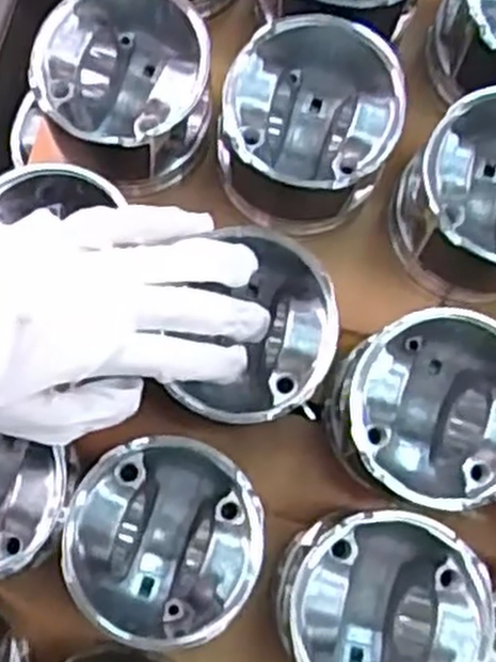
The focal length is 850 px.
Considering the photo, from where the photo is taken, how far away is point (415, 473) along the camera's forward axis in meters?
0.444

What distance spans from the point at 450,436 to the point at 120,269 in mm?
189

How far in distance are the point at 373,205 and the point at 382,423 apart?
14.7 centimetres

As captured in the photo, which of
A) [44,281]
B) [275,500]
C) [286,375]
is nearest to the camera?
[44,281]

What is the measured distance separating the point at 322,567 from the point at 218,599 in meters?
0.050

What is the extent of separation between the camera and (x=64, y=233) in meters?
0.396

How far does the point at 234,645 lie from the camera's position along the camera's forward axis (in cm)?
46.5

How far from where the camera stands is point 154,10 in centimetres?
46.6

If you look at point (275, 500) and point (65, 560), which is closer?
point (65, 560)

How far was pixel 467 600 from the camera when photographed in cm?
40.1

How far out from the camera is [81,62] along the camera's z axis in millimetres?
451

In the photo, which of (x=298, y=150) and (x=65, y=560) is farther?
(x=298, y=150)

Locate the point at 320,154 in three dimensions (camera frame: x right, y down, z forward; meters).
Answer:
(0.040, -0.099, 0.480)

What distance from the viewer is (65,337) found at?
1.232 feet

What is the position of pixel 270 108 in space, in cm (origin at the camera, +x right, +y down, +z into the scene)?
(1.1, -11.7, 44.9)

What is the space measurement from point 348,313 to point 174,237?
0.423 ft

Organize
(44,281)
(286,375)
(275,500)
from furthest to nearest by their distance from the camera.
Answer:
(275,500), (286,375), (44,281)

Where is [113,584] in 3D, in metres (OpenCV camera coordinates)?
(-0.067, 0.126, 0.419)

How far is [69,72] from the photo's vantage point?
1.455 feet

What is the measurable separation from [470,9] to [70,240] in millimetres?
239

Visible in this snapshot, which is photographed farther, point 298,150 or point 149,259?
point 298,150

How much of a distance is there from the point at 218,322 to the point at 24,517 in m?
0.130

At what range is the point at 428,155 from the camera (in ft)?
1.444
